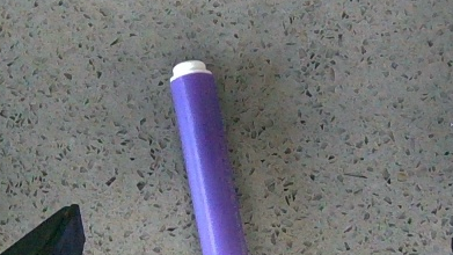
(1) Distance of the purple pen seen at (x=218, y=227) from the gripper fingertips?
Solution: Estimated at 5.4cm.
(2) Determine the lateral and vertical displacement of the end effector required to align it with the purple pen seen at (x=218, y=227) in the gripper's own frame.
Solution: It's 1.0cm left and 3.6cm down.
